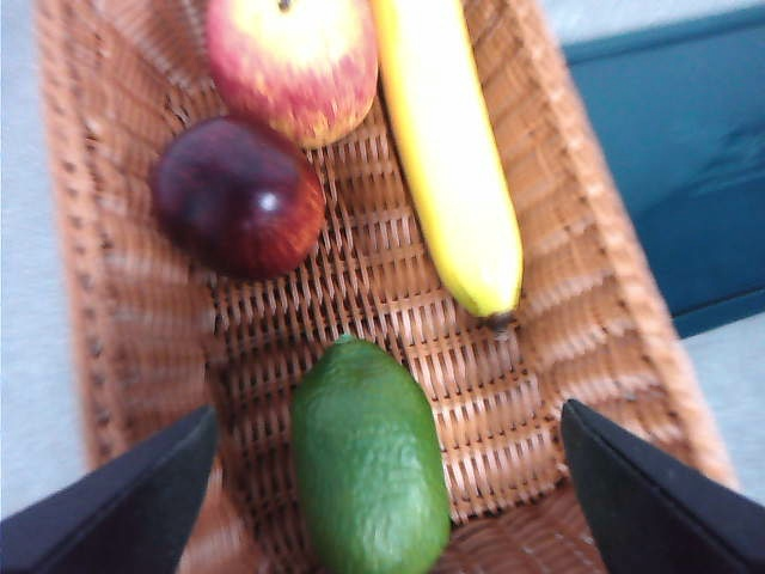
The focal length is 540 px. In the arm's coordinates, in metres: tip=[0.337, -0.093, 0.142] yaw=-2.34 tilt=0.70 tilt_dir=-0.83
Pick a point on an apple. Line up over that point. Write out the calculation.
Apple: pixel (292, 59)
Where the gripper would land: (387, 437)
Gap right in the image ≈ -0.035 m
Gap up in the image ≈ 0.134 m
Image right, in the arm's axes = (cos(yaw), sin(yaw)) = (cos(-2.34), sin(-2.34)) = (-0.696, -0.718)
Image up, in the arm's axes = (-sin(yaw), cos(yaw)) = (0.718, -0.696)
Move = gap right * image right + gap up * image up = -0.035 * (-0.696, -0.718) + 0.134 * (0.718, -0.696) = (0.121, -0.068) m
Target = tip + move = (0.337, -0.093) + (0.121, -0.068) = (0.458, -0.161) m
Distance to move = sqrt(0.121^2 + (-0.068)^2) = 0.139 m
Lined up to begin with (within 0.02 m)? 0.139 >= 0.02, so no
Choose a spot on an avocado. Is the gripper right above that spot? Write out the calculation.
Avocado: pixel (367, 462)
Where the gripper would land: (387, 437)
Gap right in the image ≈ -0.006 m
Gap up in the image ≈ -0.008 m
Image right, in the arm's axes = (cos(yaw), sin(yaw)) = (cos(-2.34), sin(-2.34)) = (-0.696, -0.718)
Image up, in the arm's axes = (-sin(yaw), cos(yaw)) = (0.718, -0.696)
Move = gap right * image right + gap up * image up = -0.006 * (-0.696, -0.718) + (-0.008) * (0.718, -0.696) = (-0.002, 0.010) m
Target = tip + move = (0.337, -0.093) + (-0.002, 0.010) = (0.335, -0.083) m
Distance to move = sqrt((-0.002)^2 + 0.010^2) = 0.010 m
Lined up (within 0.02 m)? 0.010 < 0.02, so yes
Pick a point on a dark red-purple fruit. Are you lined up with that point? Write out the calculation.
Dark red-purple fruit: pixel (239, 195)
Where the gripper would land: (387, 437)
Gap right in the image ≈ -0.052 m
Gap up in the image ≈ 0.081 m
Image right, in the arm's axes = (cos(yaw), sin(yaw)) = (cos(-2.34), sin(-2.34)) = (-0.696, -0.718)
Image up, in the arm's axes = (-sin(yaw), cos(yaw)) = (0.718, -0.696)
Move = gap right * image right + gap up * image up = -0.052 * (-0.696, -0.718) + 0.081 * (0.718, -0.696) = (0.094, -0.019) m
Target = tip + move = (0.337, -0.093) + (0.094, -0.019) = (0.431, -0.112) m
Distance to move = sqrt(0.094^2 + (-0.019)^2) = 0.096 m
Lined up (within 0.02 m)? 0.096 >= 0.02, so no
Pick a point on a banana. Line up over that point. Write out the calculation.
Banana: pixel (453, 154)
Where the gripper would land: (387, 437)
Gap right in the image ≈ 0.027 m
Gap up in the image ≈ 0.111 m
Image right, in the arm's axes = (cos(yaw), sin(yaw)) = (cos(-2.34), sin(-2.34)) = (-0.696, -0.718)
Image up, in the arm's axes = (-sin(yaw), cos(yaw)) = (0.718, -0.696)
Move = gap right * image right + gap up * image up = 0.027 * (-0.696, -0.718) + 0.111 * (0.718, -0.696) = (0.061, -0.097) m
Target = tip + move = (0.337, -0.093) + (0.061, -0.097) = (0.398, -0.190) m
Distance to move = sqrt(0.061^2 + (-0.097)^2) = 0.115 m
Lined up to begin with (within 0.02 m)? 0.115 >= 0.02, so no
